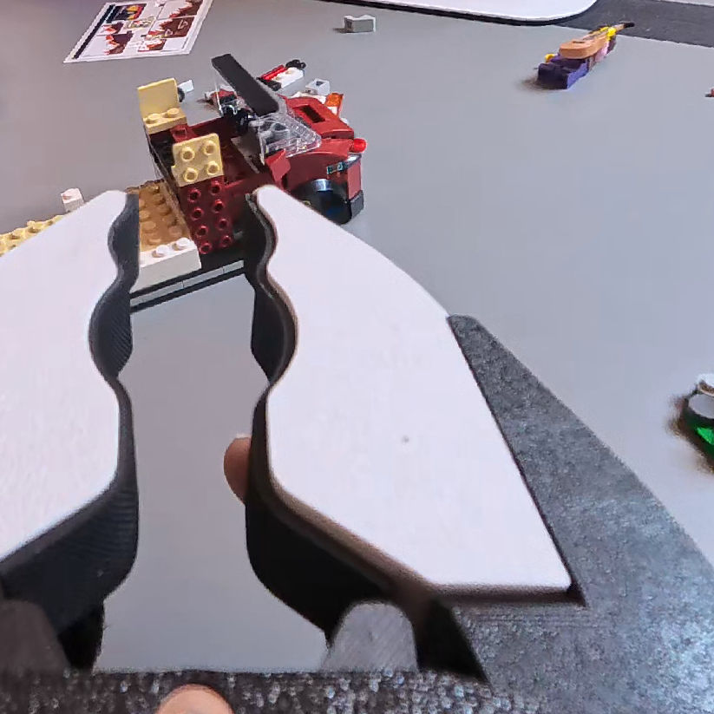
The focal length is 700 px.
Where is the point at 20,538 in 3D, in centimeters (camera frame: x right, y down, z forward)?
(-3.2, 1.7, 6.4)

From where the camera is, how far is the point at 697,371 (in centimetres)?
23.1

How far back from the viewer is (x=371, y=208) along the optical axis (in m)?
0.285

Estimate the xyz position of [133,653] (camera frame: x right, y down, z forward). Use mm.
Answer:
(-56, 69, 173)

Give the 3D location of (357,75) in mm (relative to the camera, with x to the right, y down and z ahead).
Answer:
(-2, -151, 362)

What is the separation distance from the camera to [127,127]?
336 millimetres

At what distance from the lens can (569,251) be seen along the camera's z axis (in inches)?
10.51

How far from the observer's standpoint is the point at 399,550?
2.84 inches

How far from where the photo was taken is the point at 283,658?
0.573ft

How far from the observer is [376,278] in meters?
0.104

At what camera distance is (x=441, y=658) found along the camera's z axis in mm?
72

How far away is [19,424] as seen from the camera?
0.242ft
